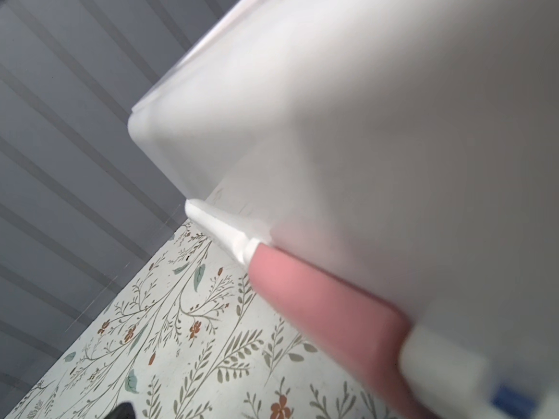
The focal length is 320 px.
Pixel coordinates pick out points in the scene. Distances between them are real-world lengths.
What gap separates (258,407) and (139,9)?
1.357 feet

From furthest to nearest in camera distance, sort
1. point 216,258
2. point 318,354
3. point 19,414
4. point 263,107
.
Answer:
1. point 19,414
2. point 216,258
3. point 318,354
4. point 263,107

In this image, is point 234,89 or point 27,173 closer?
point 234,89

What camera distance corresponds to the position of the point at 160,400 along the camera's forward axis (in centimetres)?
21.6

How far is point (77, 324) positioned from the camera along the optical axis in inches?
17.27

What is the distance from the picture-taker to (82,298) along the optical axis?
0.435 metres

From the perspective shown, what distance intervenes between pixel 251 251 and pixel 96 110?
38.3 cm

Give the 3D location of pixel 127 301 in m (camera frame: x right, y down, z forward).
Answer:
(-0.175, 0.099, 0.367)

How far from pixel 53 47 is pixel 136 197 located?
17.2 centimetres

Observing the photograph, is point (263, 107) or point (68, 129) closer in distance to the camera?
point (263, 107)

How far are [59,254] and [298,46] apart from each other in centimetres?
46.9

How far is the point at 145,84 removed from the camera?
41.0 cm

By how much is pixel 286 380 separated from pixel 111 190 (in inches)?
13.98

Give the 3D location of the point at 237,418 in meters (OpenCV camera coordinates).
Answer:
(-0.022, 0.104, 0.165)

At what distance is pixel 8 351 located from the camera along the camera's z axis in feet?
1.347

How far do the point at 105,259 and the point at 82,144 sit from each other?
5.56 inches

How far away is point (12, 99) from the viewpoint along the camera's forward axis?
1.185 feet

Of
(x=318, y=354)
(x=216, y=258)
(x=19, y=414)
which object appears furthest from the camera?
(x=19, y=414)

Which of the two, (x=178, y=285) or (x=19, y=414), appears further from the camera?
(x=19, y=414)

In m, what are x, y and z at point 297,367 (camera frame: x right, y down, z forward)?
(0.010, 0.077, 0.162)

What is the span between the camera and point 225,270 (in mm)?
273

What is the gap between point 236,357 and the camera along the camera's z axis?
0.643 feet

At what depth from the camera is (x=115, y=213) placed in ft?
1.404
